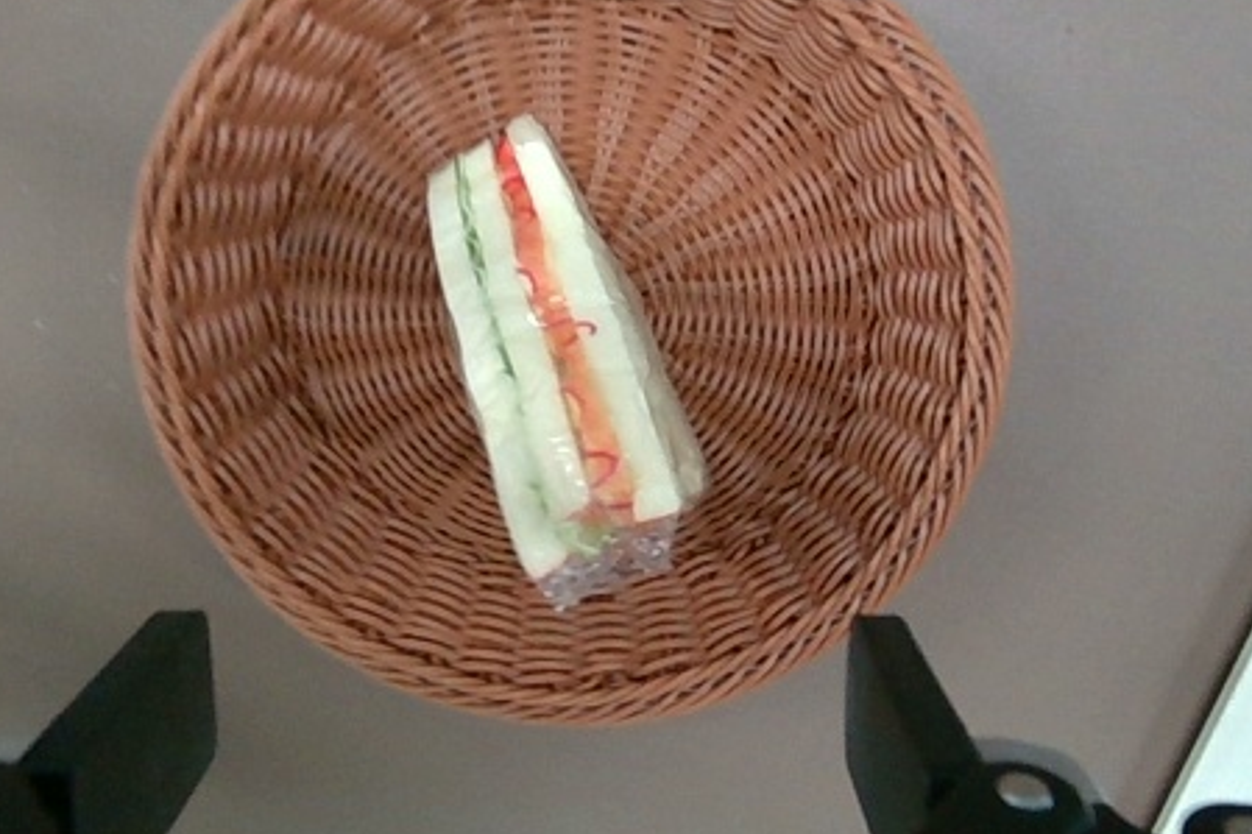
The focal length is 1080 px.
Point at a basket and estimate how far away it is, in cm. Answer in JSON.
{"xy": [277, 104], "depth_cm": 36.6}
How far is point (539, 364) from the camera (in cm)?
31.4
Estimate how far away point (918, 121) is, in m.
0.343
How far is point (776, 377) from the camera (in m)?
0.401
